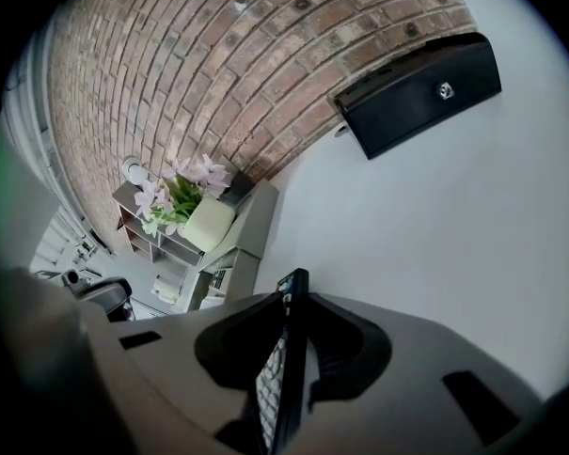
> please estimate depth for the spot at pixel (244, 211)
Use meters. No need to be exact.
Around 0.28m
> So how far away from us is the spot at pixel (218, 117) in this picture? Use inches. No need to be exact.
Around 13in
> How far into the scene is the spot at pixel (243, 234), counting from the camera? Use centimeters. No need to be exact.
Around 22cm
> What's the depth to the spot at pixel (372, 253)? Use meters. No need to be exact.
Around 0.10m
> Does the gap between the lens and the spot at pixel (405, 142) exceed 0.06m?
Yep
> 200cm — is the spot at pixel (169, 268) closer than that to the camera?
Yep
